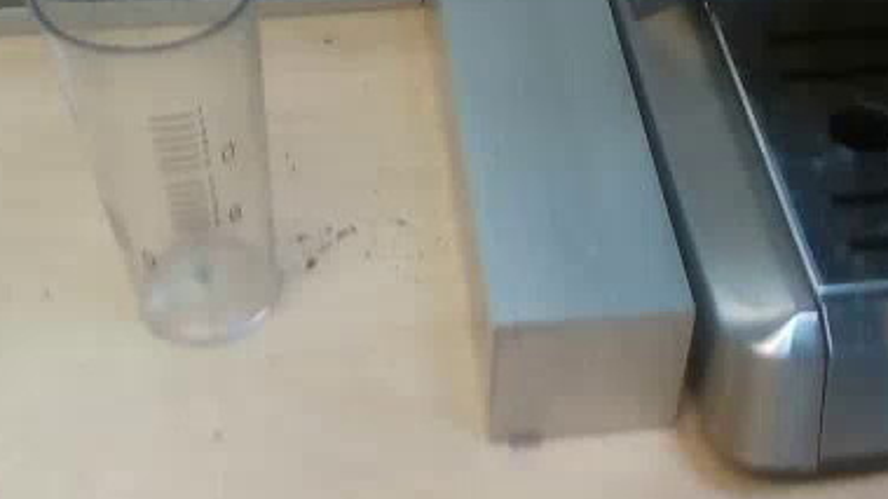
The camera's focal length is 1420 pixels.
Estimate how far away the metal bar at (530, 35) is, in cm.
42.7
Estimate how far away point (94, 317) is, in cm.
41.1
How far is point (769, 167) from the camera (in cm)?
37.7
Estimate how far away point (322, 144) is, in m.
0.46
